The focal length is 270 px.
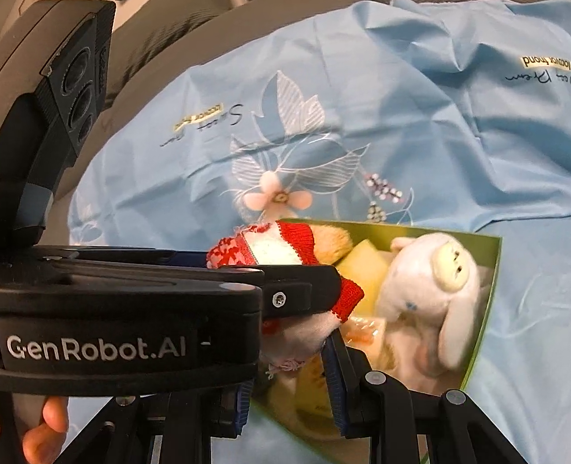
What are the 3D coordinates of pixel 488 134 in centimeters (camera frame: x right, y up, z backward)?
(26.9, 13.9, -27.1)

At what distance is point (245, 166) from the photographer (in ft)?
1.16

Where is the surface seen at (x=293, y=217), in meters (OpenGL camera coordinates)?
(0.010, 0.020, -0.366)

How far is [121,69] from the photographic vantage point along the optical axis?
0.58 meters

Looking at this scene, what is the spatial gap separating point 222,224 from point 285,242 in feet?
0.92

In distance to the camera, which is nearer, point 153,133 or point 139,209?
point 153,133

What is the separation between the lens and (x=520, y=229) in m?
0.26

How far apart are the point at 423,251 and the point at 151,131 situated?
46.8 cm

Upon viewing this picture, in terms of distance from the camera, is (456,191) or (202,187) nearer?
(456,191)

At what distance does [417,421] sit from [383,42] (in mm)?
371

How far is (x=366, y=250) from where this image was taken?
0.25 meters

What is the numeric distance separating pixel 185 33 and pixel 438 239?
71.4 centimetres

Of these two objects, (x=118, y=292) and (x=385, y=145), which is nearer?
(x=118, y=292)

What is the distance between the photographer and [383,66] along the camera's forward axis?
26.6cm

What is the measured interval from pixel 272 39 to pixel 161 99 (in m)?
0.24

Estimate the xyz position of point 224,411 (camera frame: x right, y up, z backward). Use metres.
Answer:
(-0.017, -0.049, -0.062)

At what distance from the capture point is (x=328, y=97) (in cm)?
28.9

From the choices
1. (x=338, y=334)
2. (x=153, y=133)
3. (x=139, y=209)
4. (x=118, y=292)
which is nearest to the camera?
(x=118, y=292)

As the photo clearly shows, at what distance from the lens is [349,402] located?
6.6 cm

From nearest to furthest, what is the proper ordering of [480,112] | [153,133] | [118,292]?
[118,292]
[480,112]
[153,133]

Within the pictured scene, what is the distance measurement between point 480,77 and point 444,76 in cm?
5.1

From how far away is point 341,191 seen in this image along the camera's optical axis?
0.33 metres

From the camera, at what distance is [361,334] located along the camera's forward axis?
16.3 cm
